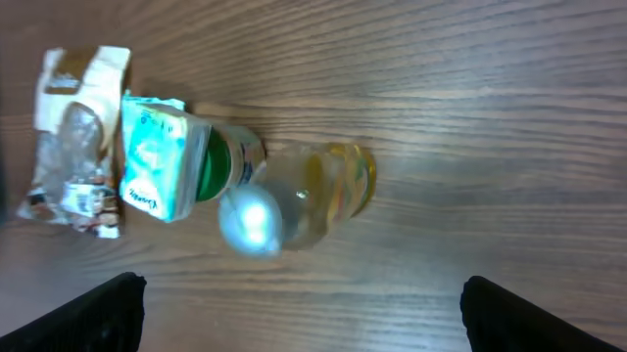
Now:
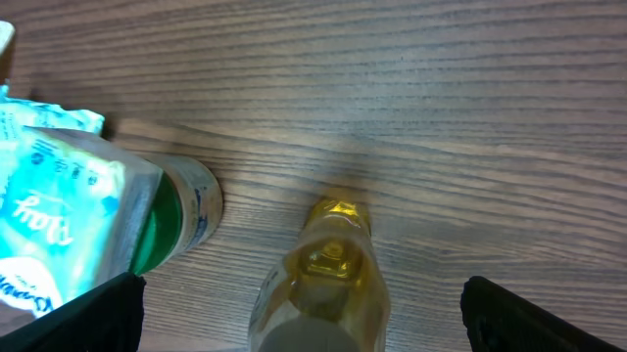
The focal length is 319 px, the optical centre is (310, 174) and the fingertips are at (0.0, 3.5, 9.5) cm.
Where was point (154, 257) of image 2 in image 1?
[213, 186]
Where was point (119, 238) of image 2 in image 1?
[188, 165]
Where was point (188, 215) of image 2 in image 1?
[235, 160]
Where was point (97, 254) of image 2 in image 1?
[176, 173]
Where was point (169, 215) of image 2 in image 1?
[221, 158]
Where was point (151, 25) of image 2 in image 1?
[210, 34]
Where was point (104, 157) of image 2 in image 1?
[176, 115]
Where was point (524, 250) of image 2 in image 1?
[512, 178]
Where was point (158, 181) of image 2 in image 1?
[209, 131]
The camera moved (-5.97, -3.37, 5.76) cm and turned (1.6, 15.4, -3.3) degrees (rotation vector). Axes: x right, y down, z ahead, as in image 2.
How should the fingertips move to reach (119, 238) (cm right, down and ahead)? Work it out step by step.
Match in image 1: (188, 165)
Lens distortion: small
Without the rotation = (188, 165) rotated by (-1.6, -15.4, 3.3) degrees = (76, 162)
Disparity in y = 162 - 238 = -76 px
Pixels from centre = 162 - 174 = -12 px
Depth = (focal length * move down - pixels from centre * move ahead) / disparity = (319 * (-3.37) - (-12) * 5.76) / (-76) = (-1075.03 - (-69.12)) / (-76) = -1005.91 / (-76) = 13.2 cm
Right of the camera = (x - centre x) * depth / focal length = (119 - 310) * 13.2 / 319 = -7.9 cm
Down from the camera = (y - centre y) * depth / focal length = (238 - 174) * 13.2 / 319 = 2.6 cm
Offset = (right, down, depth) - fingertips = (-7.9, 2.6, 13.2) - (0.0, 3.5, 9.5) = (-7.9, -0.9, 3.7) cm
Between the fingers? no
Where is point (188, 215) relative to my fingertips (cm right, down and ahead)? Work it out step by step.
Match in image 1: (235, 160)
Lens distortion: small
Without the rotation = (235, 160) rotated by (-1.6, -15.4, 3.3) degrees = (137, 161)
Disparity in y = 161 - 215 = -54 px
Pixels from centre = 161 - 174 = -13 px
Depth = (focal length * move down - pixels from centre * move ahead) / disparity = (319 * (-3.37) - (-13) * 5.76) / (-54) = (-1075.03 - (-74.88)) / (-54) = -1000.15 / (-54) = 18.5 cm
Right of the camera = (x - centre x) * depth / focal length = (188 - 310) * 18.5 / 319 = -7.1 cm
Down from the camera = (y - centre y) * depth / focal length = (215 - 174) * 18.5 / 319 = 2.4 cm
Offset = (right, down, depth) - fingertips = (-7.1, 2.4, 18.5) - (0.0, 3.5, 9.5) = (-7.1, -1.1, 9.0) cm
Between the fingers? no
